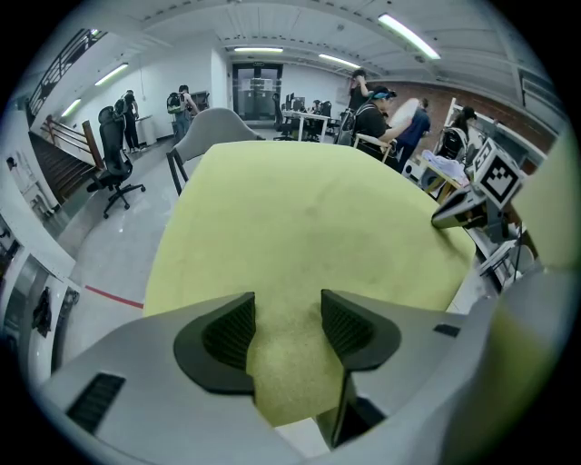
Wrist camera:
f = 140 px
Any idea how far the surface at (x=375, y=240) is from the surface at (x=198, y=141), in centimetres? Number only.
99.0
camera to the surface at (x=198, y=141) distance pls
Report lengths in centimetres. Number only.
66.2
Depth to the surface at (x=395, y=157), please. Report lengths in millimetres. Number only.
1156
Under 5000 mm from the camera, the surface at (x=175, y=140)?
Yes.
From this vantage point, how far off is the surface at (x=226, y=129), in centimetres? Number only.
70.7
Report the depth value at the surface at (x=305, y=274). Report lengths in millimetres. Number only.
110
